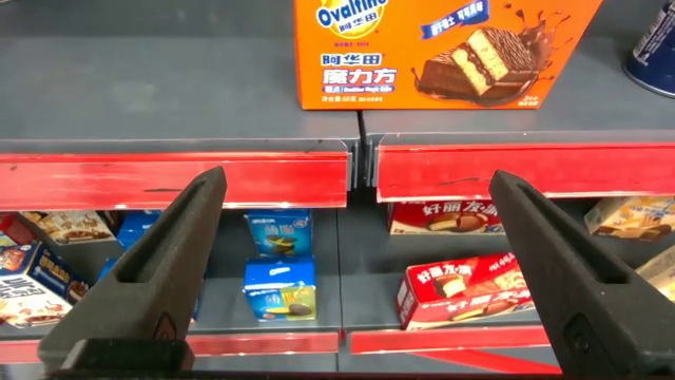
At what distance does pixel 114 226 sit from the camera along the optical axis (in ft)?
2.045

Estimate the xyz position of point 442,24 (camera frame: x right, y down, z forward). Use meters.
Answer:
(0.064, -0.097, 0.202)

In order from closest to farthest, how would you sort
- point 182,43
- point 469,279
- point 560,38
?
point 560,38, point 182,43, point 469,279

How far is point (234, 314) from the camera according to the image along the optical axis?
553 mm

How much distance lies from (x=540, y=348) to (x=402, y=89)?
0.562 metres

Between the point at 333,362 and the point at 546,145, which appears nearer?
the point at 546,145

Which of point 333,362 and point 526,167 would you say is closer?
point 526,167

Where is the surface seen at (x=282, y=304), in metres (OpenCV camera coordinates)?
(-0.075, 0.166, 0.498)

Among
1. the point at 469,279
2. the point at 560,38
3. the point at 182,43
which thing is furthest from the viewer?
the point at 469,279

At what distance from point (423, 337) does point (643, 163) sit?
0.404 meters

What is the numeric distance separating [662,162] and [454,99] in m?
0.153

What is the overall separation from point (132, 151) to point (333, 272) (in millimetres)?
422

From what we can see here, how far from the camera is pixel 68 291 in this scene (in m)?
0.500

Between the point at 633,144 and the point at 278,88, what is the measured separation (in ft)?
0.835

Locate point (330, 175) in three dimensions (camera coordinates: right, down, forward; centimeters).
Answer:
(-0.2, -0.9, 23.6)

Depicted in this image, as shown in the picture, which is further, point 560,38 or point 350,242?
point 350,242

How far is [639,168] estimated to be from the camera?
9.49 inches

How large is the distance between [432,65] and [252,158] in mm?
132

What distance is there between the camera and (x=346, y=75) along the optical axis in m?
0.226

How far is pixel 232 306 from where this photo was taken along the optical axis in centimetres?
56.0

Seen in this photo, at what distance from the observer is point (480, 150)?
9.05 inches

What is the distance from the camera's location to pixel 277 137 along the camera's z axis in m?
0.232

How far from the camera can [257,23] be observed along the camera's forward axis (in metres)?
0.329
